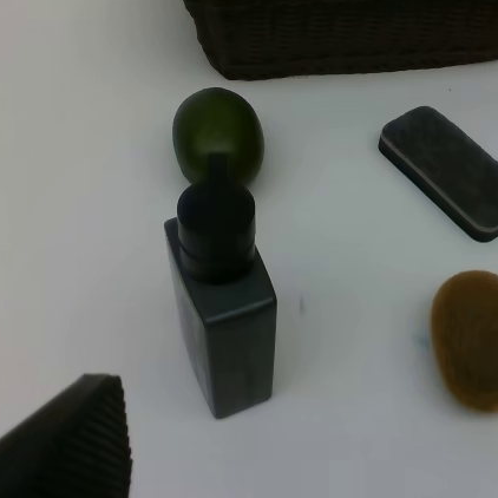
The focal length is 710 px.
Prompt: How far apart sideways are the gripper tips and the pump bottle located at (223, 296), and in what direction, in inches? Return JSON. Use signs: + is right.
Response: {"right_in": -2.0}

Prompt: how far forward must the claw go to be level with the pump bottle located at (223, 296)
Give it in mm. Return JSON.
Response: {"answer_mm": 164}

